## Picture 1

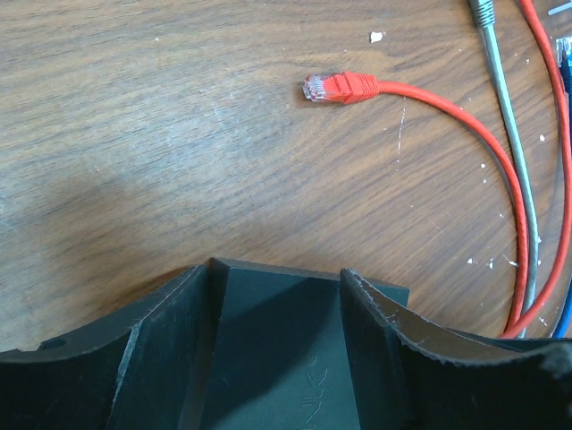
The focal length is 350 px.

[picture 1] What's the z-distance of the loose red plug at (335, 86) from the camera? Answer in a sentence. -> I'd say 170 mm.
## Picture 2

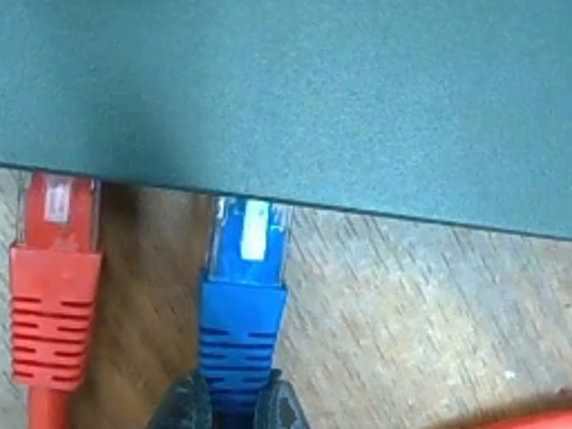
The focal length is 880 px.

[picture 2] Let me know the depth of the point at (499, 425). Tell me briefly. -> About 156 mm.
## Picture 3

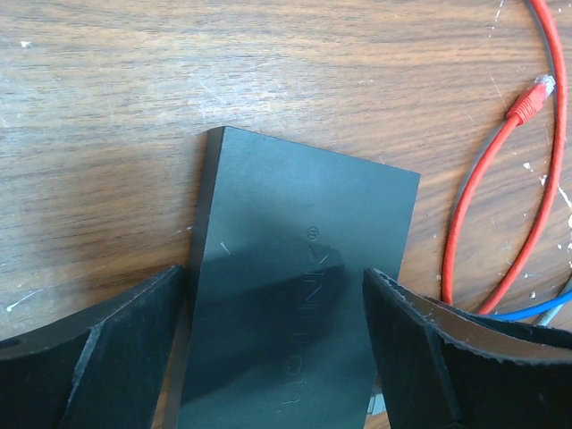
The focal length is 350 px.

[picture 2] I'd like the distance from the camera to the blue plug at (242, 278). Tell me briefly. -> Roughly 129 mm.
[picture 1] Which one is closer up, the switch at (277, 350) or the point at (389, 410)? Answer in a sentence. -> The closer one is the point at (389, 410).
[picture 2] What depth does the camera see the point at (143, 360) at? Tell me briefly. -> 148 mm or so.
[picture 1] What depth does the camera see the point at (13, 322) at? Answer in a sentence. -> It's about 121 mm away.
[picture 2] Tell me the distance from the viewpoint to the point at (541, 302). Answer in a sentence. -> Its depth is about 158 mm.
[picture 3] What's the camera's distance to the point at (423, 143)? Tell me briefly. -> Approximately 200 mm.
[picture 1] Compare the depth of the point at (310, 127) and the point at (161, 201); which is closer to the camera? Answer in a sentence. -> The point at (161, 201) is nearer the lens.
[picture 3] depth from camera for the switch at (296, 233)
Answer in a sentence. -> I'd say 141 mm.
